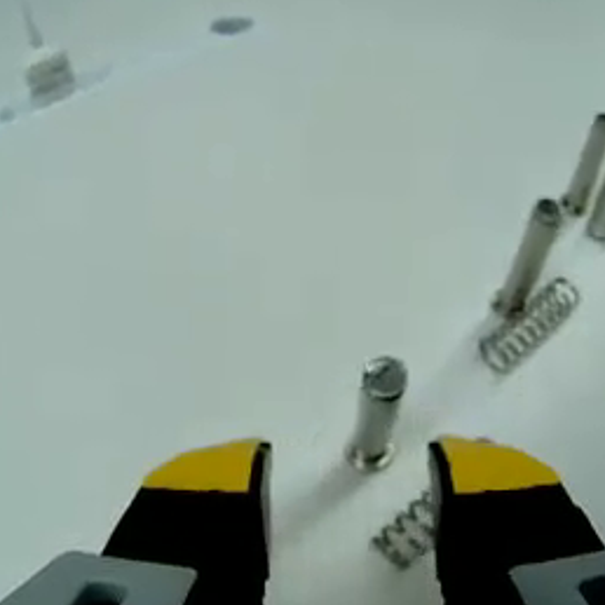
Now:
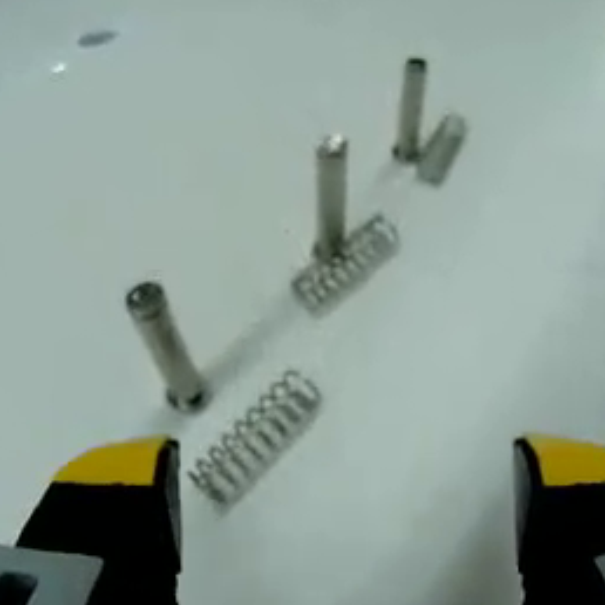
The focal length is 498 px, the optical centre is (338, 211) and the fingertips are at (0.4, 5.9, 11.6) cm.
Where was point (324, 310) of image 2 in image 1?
[508, 372]
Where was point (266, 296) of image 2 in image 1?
[447, 351]
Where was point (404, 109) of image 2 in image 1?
[583, 162]
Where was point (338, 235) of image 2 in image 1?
[524, 293]
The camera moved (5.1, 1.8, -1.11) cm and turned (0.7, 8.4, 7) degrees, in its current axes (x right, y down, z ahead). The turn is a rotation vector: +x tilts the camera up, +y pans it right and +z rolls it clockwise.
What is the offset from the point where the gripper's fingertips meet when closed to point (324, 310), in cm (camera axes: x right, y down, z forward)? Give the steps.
Match in image 1: (508, 372)
Lens distortion: too large to triangulate
Estimated depth: about 19.7 cm
Right of the camera = (x - centre x) * depth / focal length = (324 - 338) * 19.7 / 498 = -0.6 cm
Down from the camera = (y - centre y) * depth / focal length = (310 - 211) * 19.7 / 498 = 3.9 cm
Offset = (right, down, depth) - fingertips = (-0.6, 3.9, 19.7) - (0.4, 5.9, 11.6) = (-1.0, -2.0, 8.1) cm
Between the fingers? no
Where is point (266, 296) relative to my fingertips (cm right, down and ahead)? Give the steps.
Match in image 1: (447, 351)
Lens distortion: small
With the camera's turn undone = (447, 351) rotated by (-0.7, -8.4, -7) degrees = (389, 345)
Disparity in x = 389 - 266 = 123 px
Pixels from centre = 389 - 338 = 51 px
Depth = (focal length * move right - pixels from centre * move ahead) / disparity = (498 * 5.1 - 51 * (-1.11)) / 123 = (2539.8 - (-56.61)) / 123 = 2596.41 / 123 = 21.1 cm
Right of the camera = (x - centre x) * depth / focal length = (266 - 338) * 21.1 / 498 = -3.1 cm
Down from the camera = (y - centre y) * depth / focal length = (296 - 211) * 21.1 / 498 = 3.6 cm
Offset = (right, down, depth) - fingertips = (-3.1, 3.6, 21.1) - (0.4, 5.9, 11.6) = (-3.5, -2.3, 9.5) cm
Between the fingers? no
